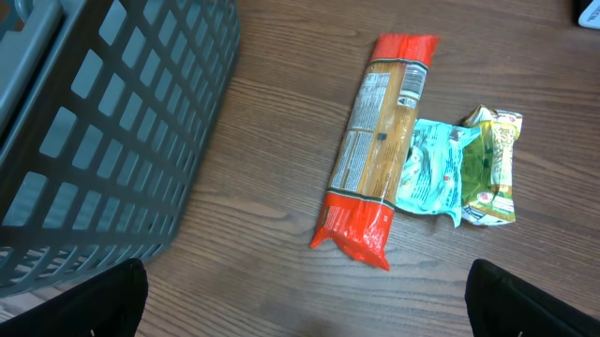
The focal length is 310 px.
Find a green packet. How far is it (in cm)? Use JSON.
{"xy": [488, 205], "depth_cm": 31.3}
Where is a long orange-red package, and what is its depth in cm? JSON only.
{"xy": [357, 211], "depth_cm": 32.5}
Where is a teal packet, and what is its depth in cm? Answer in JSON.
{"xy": [429, 186], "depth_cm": 33.8}
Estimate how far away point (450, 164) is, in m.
0.334
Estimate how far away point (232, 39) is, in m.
0.370
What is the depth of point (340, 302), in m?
0.339
